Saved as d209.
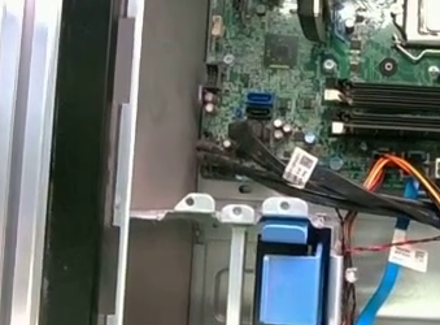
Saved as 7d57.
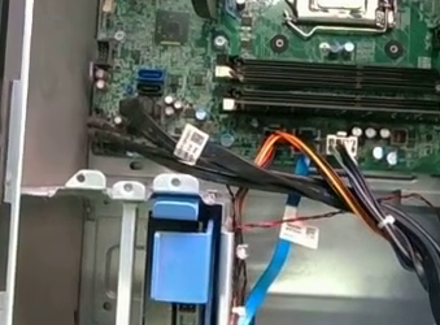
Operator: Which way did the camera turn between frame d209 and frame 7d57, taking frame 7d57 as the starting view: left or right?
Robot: Left
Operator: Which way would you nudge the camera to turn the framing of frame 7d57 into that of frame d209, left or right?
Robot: Left
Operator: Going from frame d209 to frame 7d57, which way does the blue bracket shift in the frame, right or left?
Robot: Left
